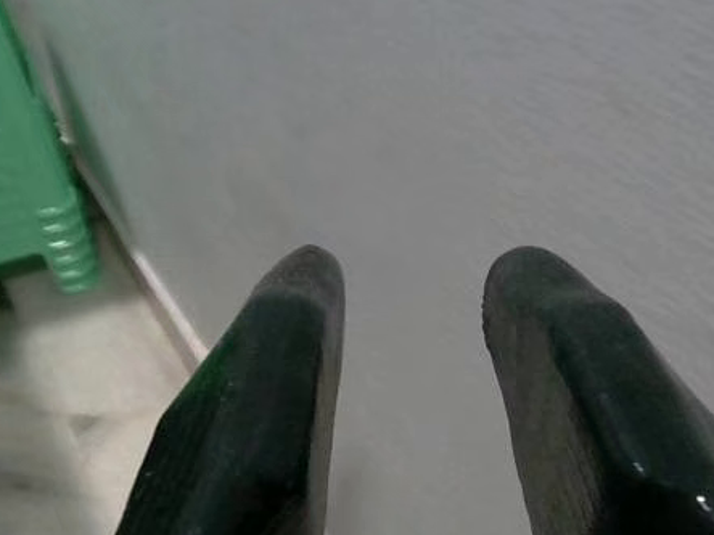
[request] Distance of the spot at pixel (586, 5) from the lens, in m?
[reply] 0.212
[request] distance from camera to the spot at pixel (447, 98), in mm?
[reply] 285
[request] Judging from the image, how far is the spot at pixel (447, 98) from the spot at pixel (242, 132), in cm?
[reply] 24.0
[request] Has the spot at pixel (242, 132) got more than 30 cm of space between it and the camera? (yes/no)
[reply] yes
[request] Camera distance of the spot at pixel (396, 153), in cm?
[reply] 33.3
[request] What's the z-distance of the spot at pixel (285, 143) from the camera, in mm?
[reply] 434
